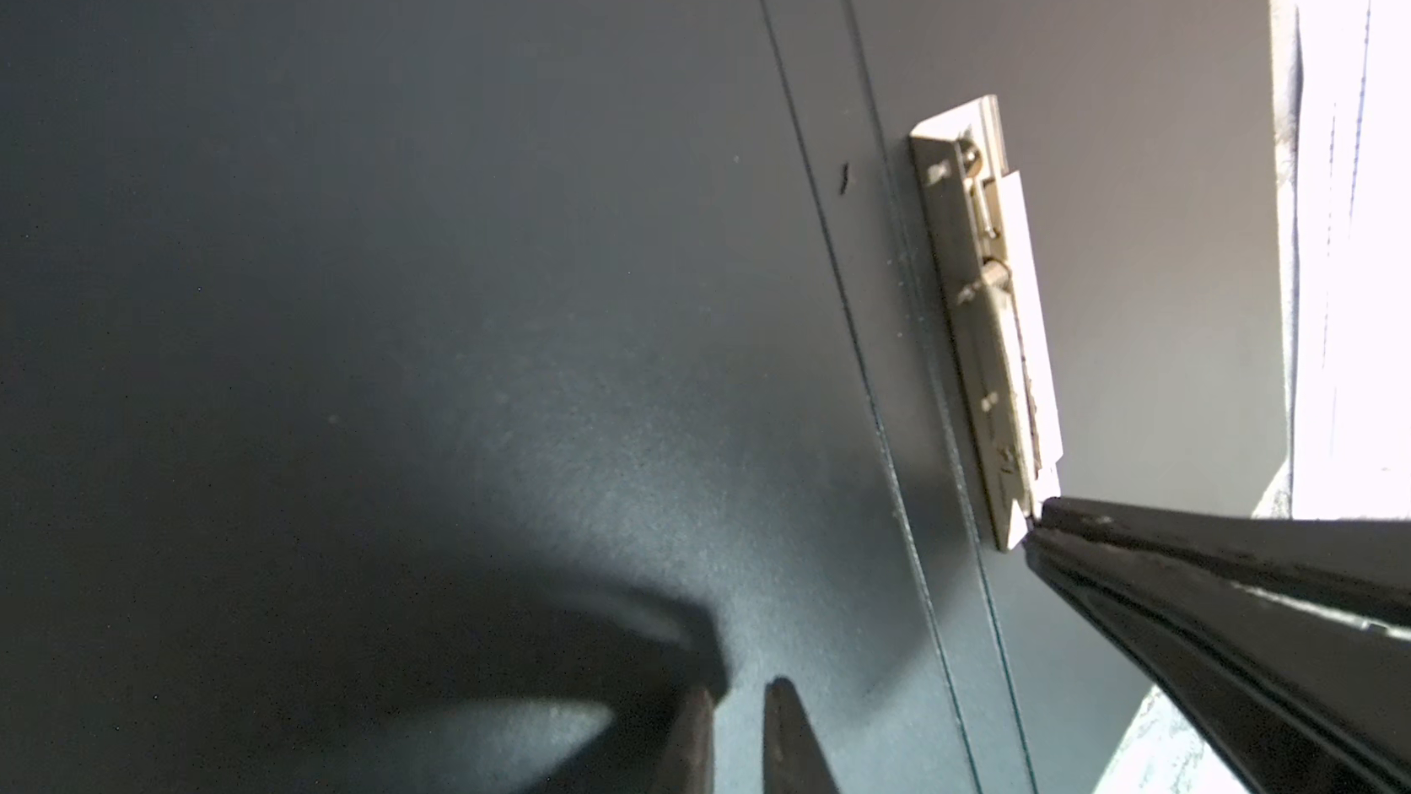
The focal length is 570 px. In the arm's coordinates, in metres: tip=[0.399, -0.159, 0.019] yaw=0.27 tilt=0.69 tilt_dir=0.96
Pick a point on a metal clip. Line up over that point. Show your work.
Metal clip: pixel (969, 189)
Spot straight below the gripper: (715, 699)
Offset right in the picture ≈ 0.053 m
Offset up in the picture ≈ 0.088 m
Picture right, in the arm's axes = (cos(yaw), sin(yaw)) = (cos(0.27), sin(0.27)) = (0.964, 0.267)
Picture up, in the arm's axes = (-sin(yaw), cos(yaw)) = (-0.267, 0.964)
Move = offset right × picture right + offset up × picture up = 0.053 × (0.964, 0.267) + 0.088 × (-0.267, 0.964) = (0.028, 0.099) m
Goal = tip + move = (0.399, -0.159) + (0.028, 0.099) = (0.427, -0.060) m
Length of the move = √(0.028² + 0.099²) = 0.103 m
Lined up before moving (within 0.02 m)? 0.103 ≥ 0.02, so no
